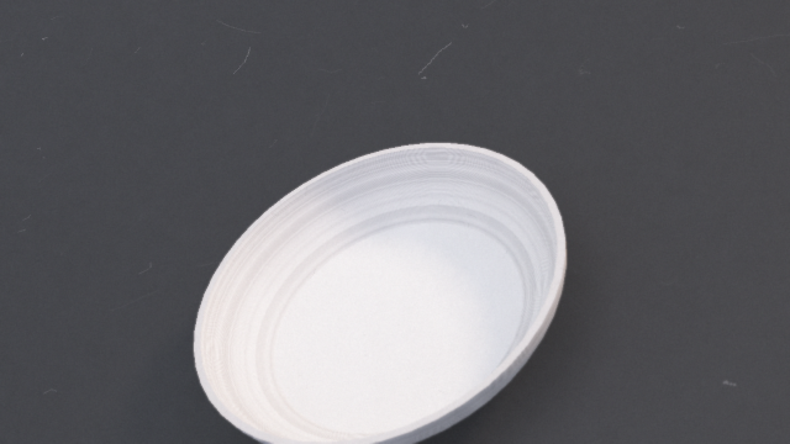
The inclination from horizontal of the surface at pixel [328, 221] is 46°.
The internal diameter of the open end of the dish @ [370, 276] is 0.117 m.
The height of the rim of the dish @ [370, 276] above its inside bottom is 0.021 m.
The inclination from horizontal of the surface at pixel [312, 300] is 0°.
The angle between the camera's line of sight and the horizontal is 40°.
